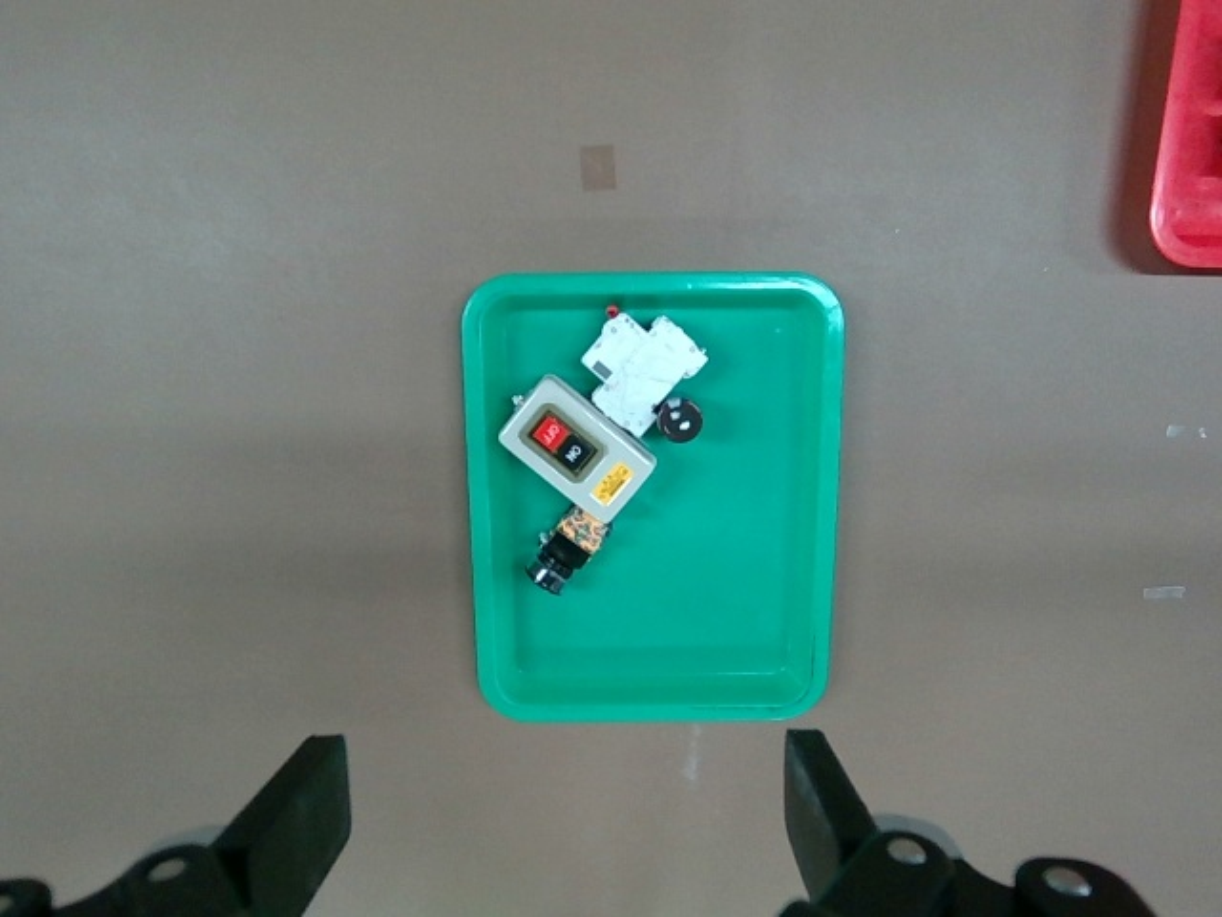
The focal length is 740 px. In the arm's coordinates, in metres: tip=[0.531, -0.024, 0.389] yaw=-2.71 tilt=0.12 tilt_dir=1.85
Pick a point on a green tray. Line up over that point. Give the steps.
Green tray: pixel (697, 619)
Going straight down, the gripper lands at: (611, 453)
Gap right in the image: about 0.063 m
Gap up in the image: about -0.142 m
Image right, in the arm's axes = (cos(yaw), sin(yaw)) = (cos(-2.71), sin(-2.71)) = (-0.908, -0.418)
Image up, in the arm's axes = (-sin(yaw), cos(yaw)) = (0.418, -0.908)
Move = gap right * image right + gap up * image up = 0.063 * (-0.908, -0.418) + (-0.142) * (0.418, -0.908) = (-0.117, 0.103) m
New position = tip + move = (0.531, -0.024) + (-0.117, 0.103) = (0.414, 0.079) m
Length of the move = sqrt((-0.117)^2 + 0.103^2) = 0.156 m
Already lined up (within 0.02 m)? 0.156 >= 0.02, so no
